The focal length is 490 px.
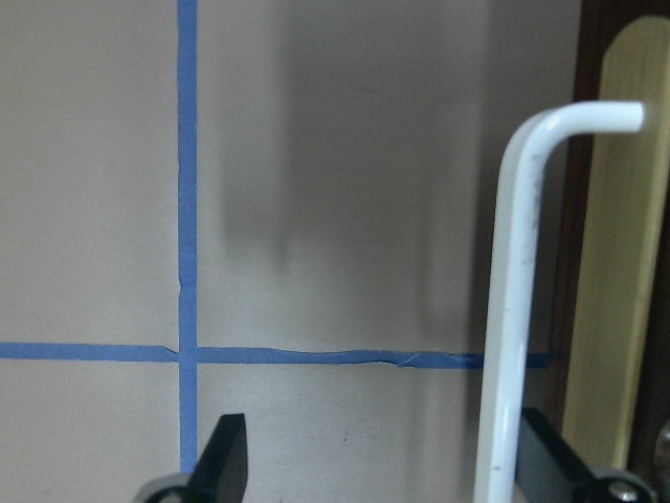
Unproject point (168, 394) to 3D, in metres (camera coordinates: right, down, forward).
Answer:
(-0.102, 0.084, 0.291)

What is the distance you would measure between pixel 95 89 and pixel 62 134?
0.099 ft

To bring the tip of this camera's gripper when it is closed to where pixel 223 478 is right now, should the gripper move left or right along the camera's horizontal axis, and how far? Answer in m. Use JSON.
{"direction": "left", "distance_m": 0.042}

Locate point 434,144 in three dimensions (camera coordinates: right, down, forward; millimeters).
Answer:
(56, -63, 278)

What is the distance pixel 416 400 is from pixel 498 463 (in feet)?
0.50

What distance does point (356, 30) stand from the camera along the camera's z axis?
26.3 centimetres

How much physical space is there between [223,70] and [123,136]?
2.56 inches

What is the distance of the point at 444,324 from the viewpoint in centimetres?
29.8

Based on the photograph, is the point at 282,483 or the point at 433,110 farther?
the point at 282,483

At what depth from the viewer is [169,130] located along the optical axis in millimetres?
264

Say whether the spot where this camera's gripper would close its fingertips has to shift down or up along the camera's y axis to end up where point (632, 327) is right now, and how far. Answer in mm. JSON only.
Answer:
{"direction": "up", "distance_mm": 35}

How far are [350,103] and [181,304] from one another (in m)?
0.15

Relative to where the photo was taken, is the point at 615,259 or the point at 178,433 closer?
the point at 615,259

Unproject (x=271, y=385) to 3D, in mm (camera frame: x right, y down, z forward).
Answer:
(-40, 80, 295)

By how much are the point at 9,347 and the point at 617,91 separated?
1.052ft

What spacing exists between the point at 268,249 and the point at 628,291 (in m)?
0.19

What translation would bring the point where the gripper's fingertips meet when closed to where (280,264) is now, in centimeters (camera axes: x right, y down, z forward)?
(-4.6, -5.1, 12.2)

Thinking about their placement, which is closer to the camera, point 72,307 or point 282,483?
point 72,307

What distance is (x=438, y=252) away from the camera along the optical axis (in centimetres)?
28.9

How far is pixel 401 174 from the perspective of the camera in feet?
0.92

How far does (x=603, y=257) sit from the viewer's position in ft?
0.52

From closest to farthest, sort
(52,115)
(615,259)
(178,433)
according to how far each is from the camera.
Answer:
(615,259), (52,115), (178,433)

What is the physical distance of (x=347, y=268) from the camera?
286 mm

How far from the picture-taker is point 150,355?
28.5 centimetres

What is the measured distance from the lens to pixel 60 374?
28.3 cm

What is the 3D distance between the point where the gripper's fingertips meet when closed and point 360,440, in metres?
0.16

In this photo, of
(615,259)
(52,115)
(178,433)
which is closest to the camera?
(615,259)
